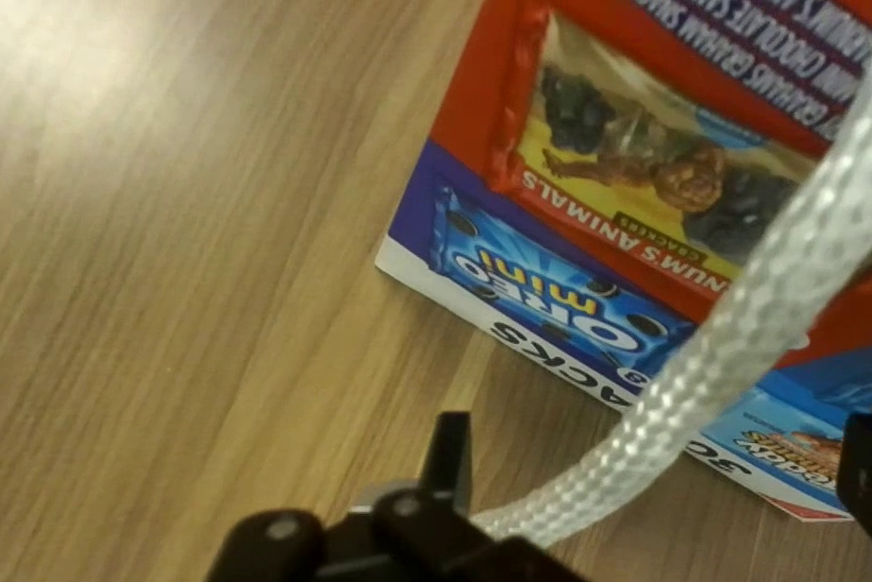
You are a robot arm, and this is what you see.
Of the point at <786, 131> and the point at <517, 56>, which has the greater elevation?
point at <786, 131>

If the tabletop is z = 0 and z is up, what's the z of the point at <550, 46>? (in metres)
0.177

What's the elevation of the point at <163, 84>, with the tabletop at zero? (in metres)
0.000

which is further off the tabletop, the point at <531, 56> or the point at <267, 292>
point at <531, 56>

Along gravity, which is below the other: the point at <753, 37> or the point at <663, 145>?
point at <663, 145>

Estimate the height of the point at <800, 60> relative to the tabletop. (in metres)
0.208

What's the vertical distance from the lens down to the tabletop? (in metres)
0.284

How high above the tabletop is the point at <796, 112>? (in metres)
0.201

